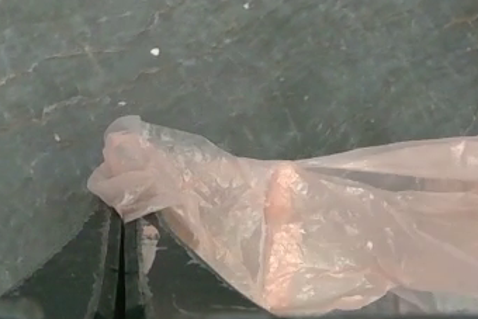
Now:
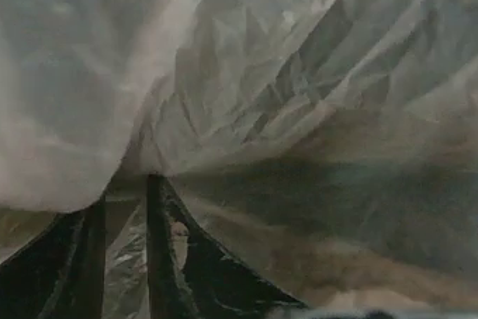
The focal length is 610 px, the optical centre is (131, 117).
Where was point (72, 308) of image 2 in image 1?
on the gripper
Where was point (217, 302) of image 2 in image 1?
on the gripper
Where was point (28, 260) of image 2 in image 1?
on the gripper
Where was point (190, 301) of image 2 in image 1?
on the gripper
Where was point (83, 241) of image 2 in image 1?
on the gripper
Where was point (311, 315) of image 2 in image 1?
on the gripper
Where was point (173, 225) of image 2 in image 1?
on the gripper
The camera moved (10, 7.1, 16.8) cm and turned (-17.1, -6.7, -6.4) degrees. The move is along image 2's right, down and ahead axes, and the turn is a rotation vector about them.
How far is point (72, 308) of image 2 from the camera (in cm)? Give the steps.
Same point in image 1: it moves with the camera, so can't triangulate
Depth ≈ 7.5 cm
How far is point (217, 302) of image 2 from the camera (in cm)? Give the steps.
Same point in image 1: it moves with the camera, so can't triangulate
Depth ≈ 7.7 cm
